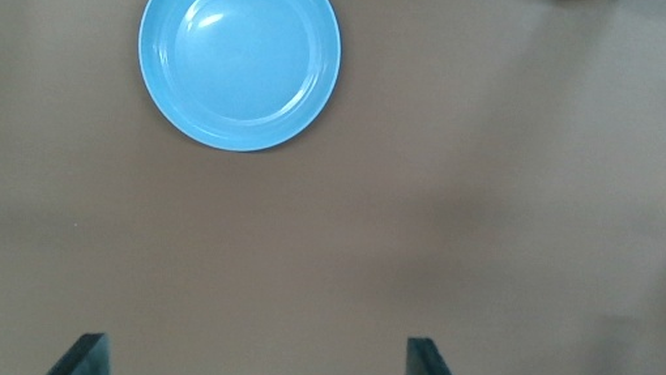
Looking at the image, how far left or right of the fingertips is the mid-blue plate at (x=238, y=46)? It's 4.4 cm to the left.
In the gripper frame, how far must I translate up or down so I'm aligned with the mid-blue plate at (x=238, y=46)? Estimate: 13.9 cm up.
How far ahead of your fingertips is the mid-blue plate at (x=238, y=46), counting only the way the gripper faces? 37.0 cm or so.
